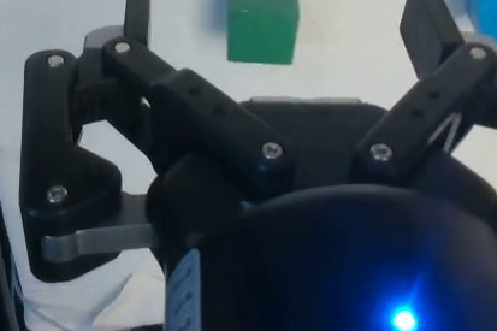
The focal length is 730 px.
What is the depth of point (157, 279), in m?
0.842
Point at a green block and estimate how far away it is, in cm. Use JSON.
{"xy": [262, 18], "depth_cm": 52.2}
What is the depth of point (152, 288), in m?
0.853
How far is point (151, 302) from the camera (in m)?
0.874
